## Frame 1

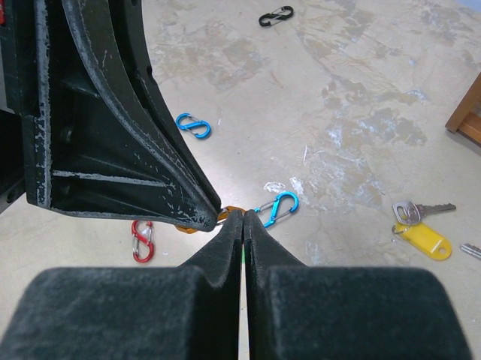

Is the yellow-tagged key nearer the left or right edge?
Right
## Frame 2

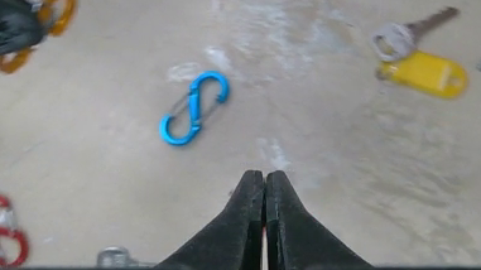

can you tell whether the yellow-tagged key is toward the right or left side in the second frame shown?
Right
